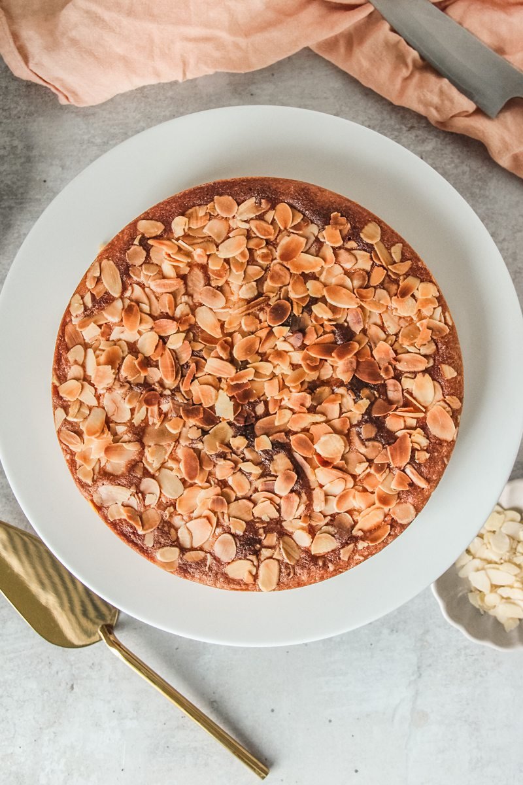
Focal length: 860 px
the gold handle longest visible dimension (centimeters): 13.4
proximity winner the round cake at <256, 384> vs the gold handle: round cake
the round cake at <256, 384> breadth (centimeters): 21.5
